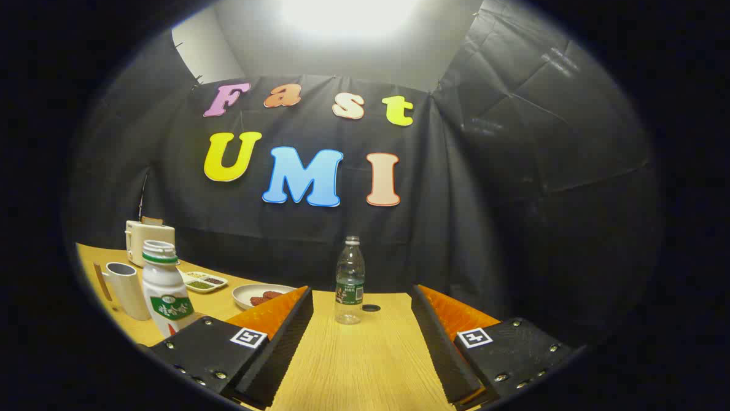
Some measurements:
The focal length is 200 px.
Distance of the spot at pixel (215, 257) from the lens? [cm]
The depth at the spot at pixel (215, 257) is 75.6 cm.
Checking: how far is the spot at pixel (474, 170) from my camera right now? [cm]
The estimated depth of the spot at pixel (474, 170) from the camera is 75.8 cm.
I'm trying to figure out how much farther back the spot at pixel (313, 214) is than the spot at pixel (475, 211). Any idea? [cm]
Relative to the camera, the spot at pixel (313, 214) is deeper than the spot at pixel (475, 211) by 12.2 cm.
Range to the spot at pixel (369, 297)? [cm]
The distance from the camera to the spot at pixel (369, 297) is 56.4 cm.
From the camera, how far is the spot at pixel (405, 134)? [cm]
The image puts the spot at pixel (405, 134) at a depth of 99.6 cm.
